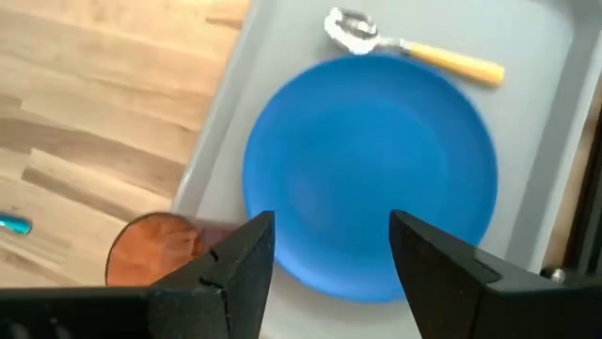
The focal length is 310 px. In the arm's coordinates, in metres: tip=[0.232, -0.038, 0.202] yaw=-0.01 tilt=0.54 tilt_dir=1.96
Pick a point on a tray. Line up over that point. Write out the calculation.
Tray: at (536, 36)
Spot straight below the gripper: (363, 214)
Offset right in the image ≈ 0.181 m
Offset up in the image ≈ 0.184 m
Image right, in the arm's axes = (cos(yaw), sin(yaw)) = (cos(-0.01), sin(-0.01)) = (1.000, -0.010)
Image up, in the arm's axes = (-sin(yaw), cos(yaw)) = (0.010, 1.000)
Move = offset right * image right + offset up * image up = 0.181 * (1.000, -0.010) + 0.184 * (0.010, 1.000) = (0.183, 0.182) m
Goal = tip + move = (0.232, -0.038) + (0.183, 0.182) = (0.415, 0.144) m
Distance to move = sqrt(0.183^2 + 0.182^2) = 0.258 m
Already lined up (within 0.02 m)? 0.258 >= 0.02, so no
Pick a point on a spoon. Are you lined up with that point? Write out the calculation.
Spoon: at (350, 27)
Spot straight below the gripper: (363, 214)
Offset right in the image ≈ -0.008 m
Offset up in the image ≈ 0.199 m
Image right, in the arm's axes = (cos(yaw), sin(yaw)) = (cos(-0.01), sin(-0.01)) = (1.000, -0.010)
Image up, in the arm's axes = (-sin(yaw), cos(yaw)) = (0.010, 1.000)
Move = offset right * image right + offset up * image up = -0.008 * (1.000, -0.010) + 0.199 * (0.010, 1.000) = (-0.006, 0.199) m
Goal = tip + move = (0.232, -0.038) + (-0.006, 0.199) = (0.226, 0.161) m
Distance to move = sqrt((-0.006)^2 + 0.199^2) = 0.199 m
Lined up (within 0.02 m)? 0.199 >= 0.02, so no
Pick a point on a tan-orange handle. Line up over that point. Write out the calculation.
Tan-orange handle: at (483, 71)
Spot straight below the gripper: (363, 214)
Offset right in the image ≈ 0.125 m
Offset up in the image ≈ 0.145 m
Image right, in the arm's axes = (cos(yaw), sin(yaw)) = (cos(-0.01), sin(-0.01)) = (1.000, -0.010)
Image up, in the arm's axes = (-sin(yaw), cos(yaw)) = (0.010, 1.000)
Move = offset right * image right + offset up * image up = 0.125 * (1.000, -0.010) + 0.145 * (0.010, 1.000) = (0.126, 0.144) m
Goal = tip + move = (0.232, -0.038) + (0.126, 0.144) = (0.358, 0.106) m
Distance to move = sqrt(0.126^2 + 0.144^2) = 0.191 m
Already lined up (within 0.02 m)? 0.191 >= 0.02, so no
